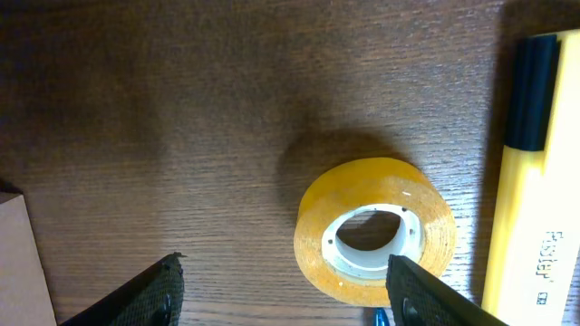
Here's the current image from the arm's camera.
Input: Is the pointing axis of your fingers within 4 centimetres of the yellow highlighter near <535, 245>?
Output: No
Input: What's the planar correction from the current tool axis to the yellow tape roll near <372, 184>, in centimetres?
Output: Go 2.8 centimetres to the right and 2.5 centimetres up.
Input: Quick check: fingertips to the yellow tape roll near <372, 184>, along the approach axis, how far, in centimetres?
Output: About 1.3 centimetres.
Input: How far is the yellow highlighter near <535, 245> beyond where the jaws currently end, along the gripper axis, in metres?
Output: Something like 0.009 metres.
